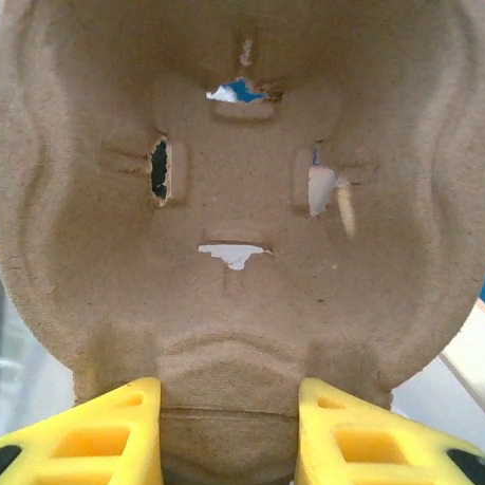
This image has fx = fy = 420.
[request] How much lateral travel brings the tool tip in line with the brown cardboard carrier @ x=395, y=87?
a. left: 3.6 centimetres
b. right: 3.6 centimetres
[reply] b
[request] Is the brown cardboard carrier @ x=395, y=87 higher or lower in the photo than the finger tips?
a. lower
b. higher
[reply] b
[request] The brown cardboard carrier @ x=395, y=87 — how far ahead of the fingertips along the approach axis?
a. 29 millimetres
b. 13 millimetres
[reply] a
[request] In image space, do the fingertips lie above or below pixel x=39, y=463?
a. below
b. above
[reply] b
